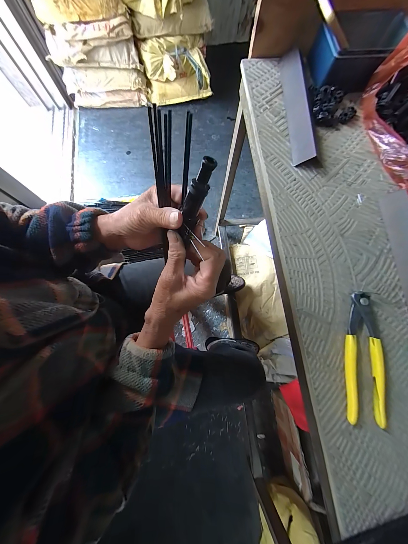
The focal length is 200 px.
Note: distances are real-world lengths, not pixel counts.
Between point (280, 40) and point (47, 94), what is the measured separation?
5.377 ft

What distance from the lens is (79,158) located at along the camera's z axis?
128.5 cm

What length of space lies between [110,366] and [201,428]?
939 mm

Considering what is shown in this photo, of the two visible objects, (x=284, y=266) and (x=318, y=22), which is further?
(x=318, y=22)

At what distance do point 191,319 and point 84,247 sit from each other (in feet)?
2.760

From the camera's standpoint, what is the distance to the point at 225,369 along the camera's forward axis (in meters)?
0.466

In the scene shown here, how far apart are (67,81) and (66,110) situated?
0.215 meters

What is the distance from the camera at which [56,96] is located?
4.314 feet

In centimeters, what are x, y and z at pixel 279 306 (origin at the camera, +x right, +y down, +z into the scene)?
(37.6, 17.3, 100.9)

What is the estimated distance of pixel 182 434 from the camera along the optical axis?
3.124ft

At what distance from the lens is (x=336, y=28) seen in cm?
29.7

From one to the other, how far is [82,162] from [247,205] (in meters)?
1.076

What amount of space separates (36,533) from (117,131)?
1.696 metres

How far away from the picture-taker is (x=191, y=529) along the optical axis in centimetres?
96.3

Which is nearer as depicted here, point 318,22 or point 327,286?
point 327,286

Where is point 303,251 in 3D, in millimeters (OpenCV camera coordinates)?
(151, -31, 306)

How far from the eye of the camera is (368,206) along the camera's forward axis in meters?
0.334

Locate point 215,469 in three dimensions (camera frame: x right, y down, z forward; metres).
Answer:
(0.055, 0.924, 0.945)

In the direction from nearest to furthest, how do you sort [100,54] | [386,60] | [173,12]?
[386,60] → [173,12] → [100,54]

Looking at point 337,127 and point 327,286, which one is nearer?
point 327,286

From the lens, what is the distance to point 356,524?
236 millimetres

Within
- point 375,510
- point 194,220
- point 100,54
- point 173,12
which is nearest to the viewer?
point 194,220

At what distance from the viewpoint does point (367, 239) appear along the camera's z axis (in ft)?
1.045
